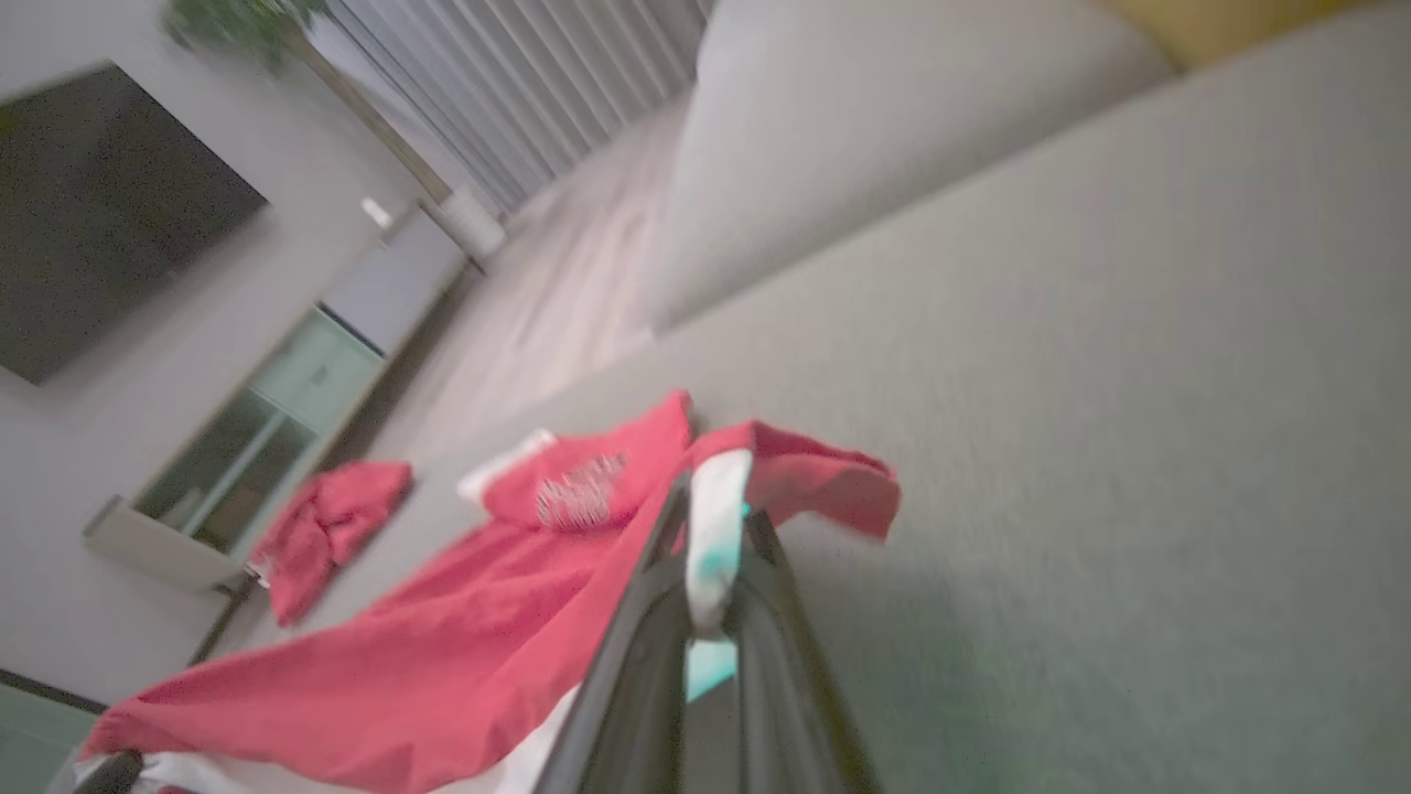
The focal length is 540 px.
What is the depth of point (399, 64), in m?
3.289
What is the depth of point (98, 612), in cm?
154.9
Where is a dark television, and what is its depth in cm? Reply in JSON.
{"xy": [119, 194], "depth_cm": 188.1}
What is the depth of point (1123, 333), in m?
0.221
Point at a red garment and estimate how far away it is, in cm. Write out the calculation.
Pixel: (340, 508)
Opposite edges: (269, 589), (379, 462)
Apparent span = √((379 - 269)² + (589 - 462)²) = 168 px
Actual span ≈ 16.8 cm
Depth = focal length × actual span / apparent span = 540 × 16.8 / 168 = 54.0 cm
